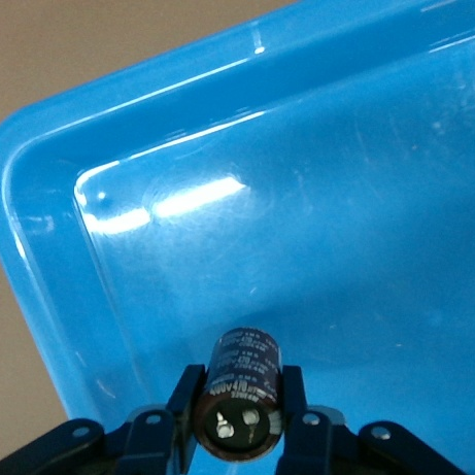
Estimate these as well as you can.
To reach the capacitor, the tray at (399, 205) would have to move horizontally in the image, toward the left.
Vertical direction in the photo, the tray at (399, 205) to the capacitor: down.
